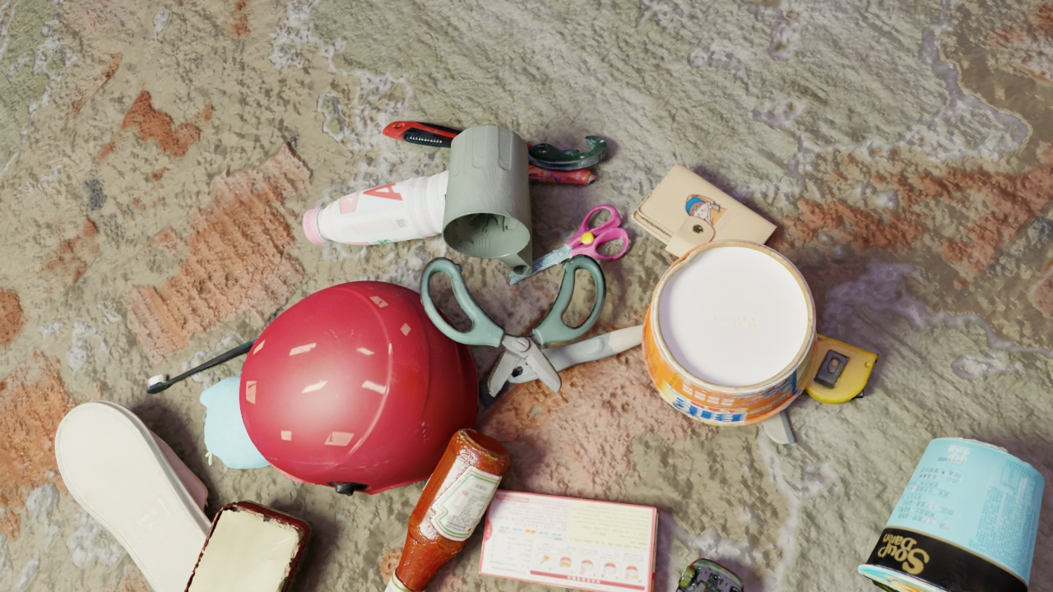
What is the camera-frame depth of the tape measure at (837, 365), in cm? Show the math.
Opposite edges: (846, 343), (825, 403)
Physical size parallel to the image plane ~ 5.5 cm
Apparent size = sqrt((846 - 825)**2 + (403 - 343)**2) = 64 px
Focal length ~ 750 px
Distance from the camera = focal length * physical size / apparent size = 750 * 5.5 / 64 = 64.5 cm
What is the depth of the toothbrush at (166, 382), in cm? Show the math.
Opposite edges: (146, 388), (249, 349)
Physical size parallel to the image plane ~ 12.5 cm
Apparent size = sqrt((249 - 146)**2 + (388 - 349)**2) = 110 px
Distance from the camera = focal length * physical size / apparent size = 750 * 12.5 / 110 = 85.2 cm
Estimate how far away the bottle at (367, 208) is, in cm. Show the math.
Opposite edges: (304, 232), (445, 201)
Physical size parallel to the image plane ~ 15.8 cm
Apparent size = sqrt((445 - 304)**2 + (232 - 201)**2) = 144 px
Distance from the camera = focal length * physical size / apparent size = 750 * 15.8 / 144 = 82.3 cm
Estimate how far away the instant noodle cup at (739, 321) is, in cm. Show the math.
Opposite edges: (726, 240), (726, 425)
Physical size parallel to the image plane ~ 15.1 cm
Apparent size = 425 - 240 = 185 px
Distance from the camera = focal length * physical size / apparent size = 750 * 15.1 / 185 = 61.2 cm
